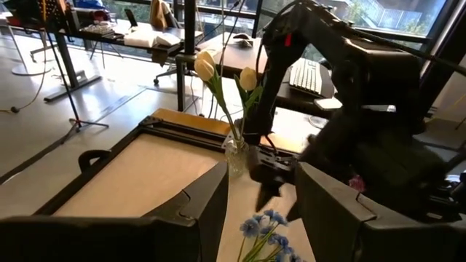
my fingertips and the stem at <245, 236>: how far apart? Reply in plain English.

Something like 43.1 cm.

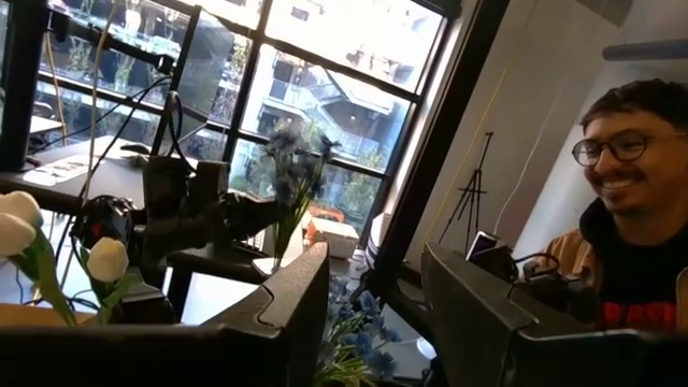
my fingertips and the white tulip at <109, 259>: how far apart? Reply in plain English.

Something like 32.9 cm.

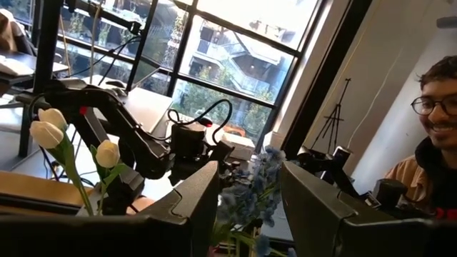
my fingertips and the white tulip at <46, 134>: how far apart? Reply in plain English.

Something like 37.2 cm.

